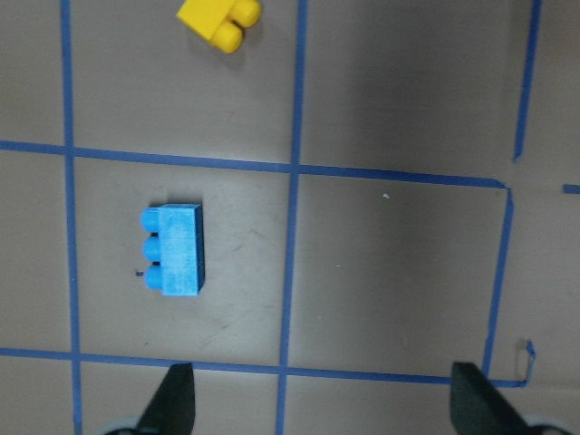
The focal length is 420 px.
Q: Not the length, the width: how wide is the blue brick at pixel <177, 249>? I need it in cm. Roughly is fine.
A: 6 cm wide.
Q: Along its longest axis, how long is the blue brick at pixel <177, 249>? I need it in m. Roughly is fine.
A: Estimated 0.10 m.
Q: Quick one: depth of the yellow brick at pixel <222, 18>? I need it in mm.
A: Close to 398 mm.
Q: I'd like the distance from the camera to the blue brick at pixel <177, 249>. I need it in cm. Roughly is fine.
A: Estimated at 43 cm.
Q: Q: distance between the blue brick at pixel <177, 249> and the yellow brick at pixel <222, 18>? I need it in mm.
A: Just about 231 mm.
